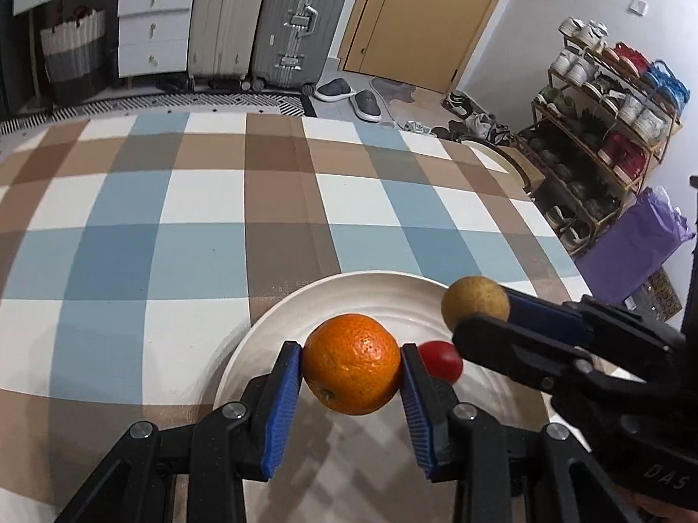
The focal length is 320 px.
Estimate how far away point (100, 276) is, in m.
0.161
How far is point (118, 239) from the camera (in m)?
0.181
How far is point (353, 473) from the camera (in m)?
0.139
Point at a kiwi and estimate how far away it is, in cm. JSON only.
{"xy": [471, 295], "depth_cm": 11.4}
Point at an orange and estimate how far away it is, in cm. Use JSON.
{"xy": [351, 360], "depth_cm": 10.3}
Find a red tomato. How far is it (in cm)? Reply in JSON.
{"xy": [440, 355], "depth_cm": 16.9}
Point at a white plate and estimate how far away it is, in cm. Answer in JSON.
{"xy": [348, 522], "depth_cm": 12.1}
